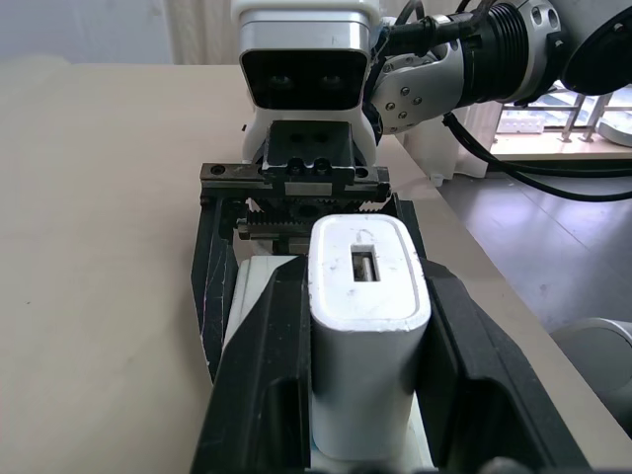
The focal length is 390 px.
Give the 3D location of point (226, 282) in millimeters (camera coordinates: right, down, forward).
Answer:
(-33, 17, 142)

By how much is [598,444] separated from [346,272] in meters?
0.132

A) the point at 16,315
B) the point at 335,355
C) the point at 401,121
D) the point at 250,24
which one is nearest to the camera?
the point at 335,355

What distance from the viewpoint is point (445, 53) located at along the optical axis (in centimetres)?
23.3

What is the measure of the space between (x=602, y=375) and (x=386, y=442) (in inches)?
11.28

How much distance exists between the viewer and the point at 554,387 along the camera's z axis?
0.158 meters

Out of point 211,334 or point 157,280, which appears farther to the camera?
point 157,280

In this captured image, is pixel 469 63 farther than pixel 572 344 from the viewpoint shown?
No

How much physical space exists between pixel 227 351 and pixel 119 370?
128mm

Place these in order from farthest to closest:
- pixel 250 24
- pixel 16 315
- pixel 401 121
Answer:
pixel 401 121 > pixel 16 315 > pixel 250 24

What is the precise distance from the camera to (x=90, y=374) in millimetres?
163

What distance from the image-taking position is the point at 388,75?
22.9 cm

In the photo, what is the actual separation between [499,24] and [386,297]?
0.235 metres

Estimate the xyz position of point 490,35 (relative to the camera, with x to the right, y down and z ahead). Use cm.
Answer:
(10.5, -12.3, 23.4)

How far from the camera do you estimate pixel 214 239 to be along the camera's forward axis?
152 mm

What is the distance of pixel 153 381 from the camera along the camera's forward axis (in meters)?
0.160

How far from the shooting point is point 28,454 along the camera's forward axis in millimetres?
138

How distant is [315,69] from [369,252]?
77mm

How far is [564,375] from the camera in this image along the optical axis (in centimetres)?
16.2

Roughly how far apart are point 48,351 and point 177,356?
2.32 inches

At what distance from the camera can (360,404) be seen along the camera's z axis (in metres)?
0.077

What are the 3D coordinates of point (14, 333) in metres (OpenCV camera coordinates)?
(-0.140, 0.045, 0.179)

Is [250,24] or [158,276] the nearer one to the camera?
[250,24]
